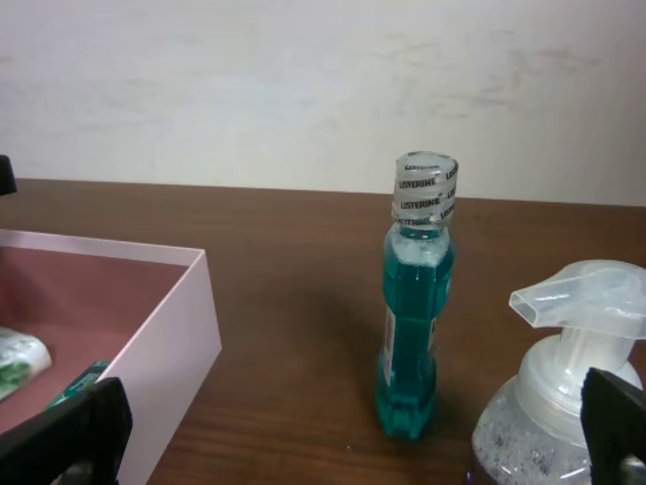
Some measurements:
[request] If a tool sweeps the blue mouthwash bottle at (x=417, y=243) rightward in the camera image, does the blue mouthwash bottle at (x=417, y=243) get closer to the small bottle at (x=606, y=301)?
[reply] yes
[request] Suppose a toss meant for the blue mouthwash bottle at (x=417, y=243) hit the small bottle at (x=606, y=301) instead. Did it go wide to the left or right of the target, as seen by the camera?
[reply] right
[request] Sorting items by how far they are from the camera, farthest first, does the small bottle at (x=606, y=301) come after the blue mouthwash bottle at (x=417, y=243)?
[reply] yes
